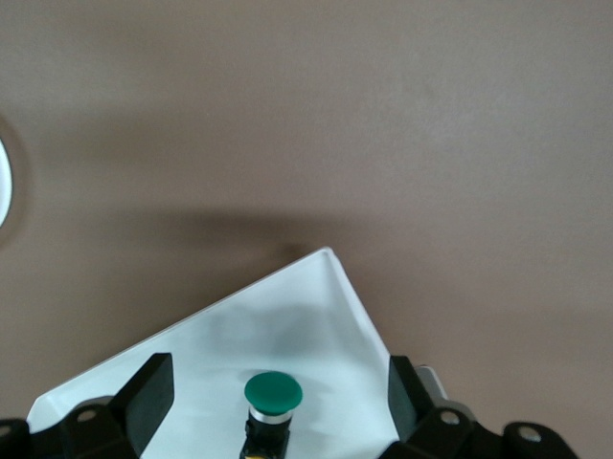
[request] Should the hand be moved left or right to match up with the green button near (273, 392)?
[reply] Left, that's it.
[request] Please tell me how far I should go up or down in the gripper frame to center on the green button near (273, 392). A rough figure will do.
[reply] Shift 55 mm down to line up.
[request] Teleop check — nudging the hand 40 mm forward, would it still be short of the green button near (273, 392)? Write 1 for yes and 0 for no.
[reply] 1
